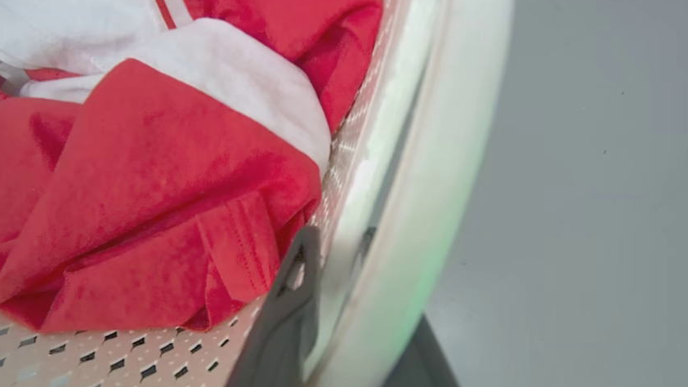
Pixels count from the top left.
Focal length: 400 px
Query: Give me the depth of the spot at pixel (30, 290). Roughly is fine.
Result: around 169 mm
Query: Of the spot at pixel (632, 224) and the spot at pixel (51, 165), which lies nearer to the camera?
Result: the spot at pixel (51, 165)
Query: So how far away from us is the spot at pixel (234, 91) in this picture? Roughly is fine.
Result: around 174 mm
